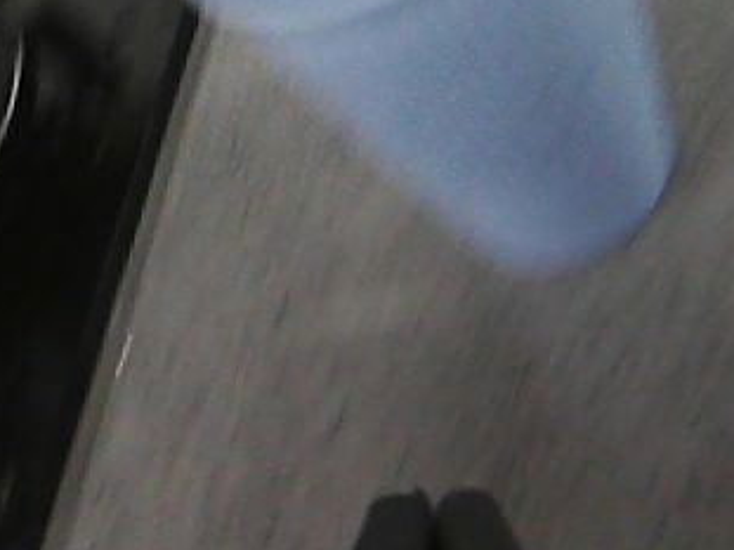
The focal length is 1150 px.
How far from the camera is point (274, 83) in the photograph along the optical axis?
1.168 ft

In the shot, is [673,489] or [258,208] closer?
[673,489]

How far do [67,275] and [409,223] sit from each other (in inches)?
4.23

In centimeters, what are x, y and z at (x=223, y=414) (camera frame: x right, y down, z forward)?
(-3.5, 3.4, 28.9)

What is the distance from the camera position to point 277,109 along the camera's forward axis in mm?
348

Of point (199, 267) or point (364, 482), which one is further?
point (199, 267)

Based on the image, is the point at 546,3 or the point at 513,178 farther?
the point at 513,178

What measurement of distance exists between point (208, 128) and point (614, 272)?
14.9 centimetres

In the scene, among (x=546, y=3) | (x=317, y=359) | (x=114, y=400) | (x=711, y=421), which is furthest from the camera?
(x=114, y=400)

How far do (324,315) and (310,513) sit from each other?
2.13 inches

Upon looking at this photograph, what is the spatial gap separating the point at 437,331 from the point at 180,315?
0.260ft

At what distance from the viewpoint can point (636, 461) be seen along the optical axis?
23.2cm

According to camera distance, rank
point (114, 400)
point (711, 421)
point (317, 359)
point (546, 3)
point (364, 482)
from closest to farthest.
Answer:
point (546, 3)
point (711, 421)
point (364, 482)
point (317, 359)
point (114, 400)

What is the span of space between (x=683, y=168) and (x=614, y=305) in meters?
0.04

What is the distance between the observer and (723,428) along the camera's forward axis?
0.23 m

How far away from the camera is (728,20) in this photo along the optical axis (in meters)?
0.29

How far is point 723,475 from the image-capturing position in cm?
22.3

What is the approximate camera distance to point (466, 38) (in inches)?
8.01

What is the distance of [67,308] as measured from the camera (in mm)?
333

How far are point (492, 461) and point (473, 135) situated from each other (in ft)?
0.23

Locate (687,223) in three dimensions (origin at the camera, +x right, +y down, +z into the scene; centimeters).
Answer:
(7.3, -1.2, 25.8)

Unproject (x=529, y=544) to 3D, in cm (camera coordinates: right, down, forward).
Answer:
(3.3, 5.5, 23.3)

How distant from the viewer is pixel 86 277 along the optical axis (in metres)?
0.34
